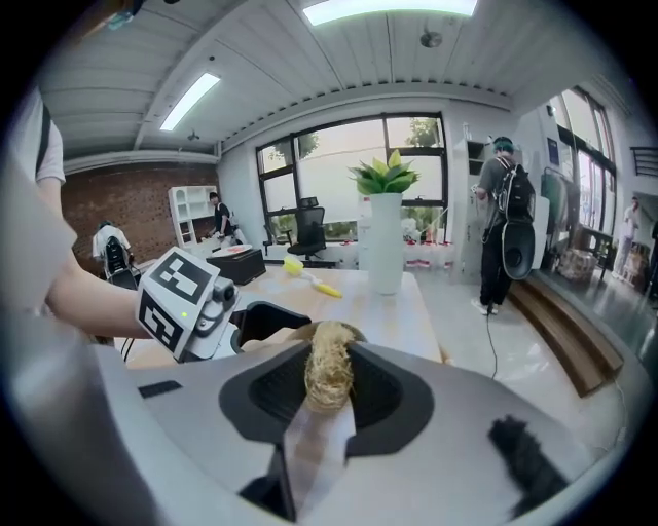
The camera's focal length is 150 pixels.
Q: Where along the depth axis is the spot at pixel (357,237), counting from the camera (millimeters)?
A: 2851 mm.
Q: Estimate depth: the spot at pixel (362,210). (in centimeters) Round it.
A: 213 cm.
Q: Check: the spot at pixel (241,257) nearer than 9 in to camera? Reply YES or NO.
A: NO.
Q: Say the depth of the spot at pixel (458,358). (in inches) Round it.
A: 36 in.
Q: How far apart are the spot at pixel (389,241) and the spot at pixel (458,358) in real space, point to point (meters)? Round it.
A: 1.30 m.
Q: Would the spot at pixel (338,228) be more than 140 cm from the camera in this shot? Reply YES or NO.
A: YES.
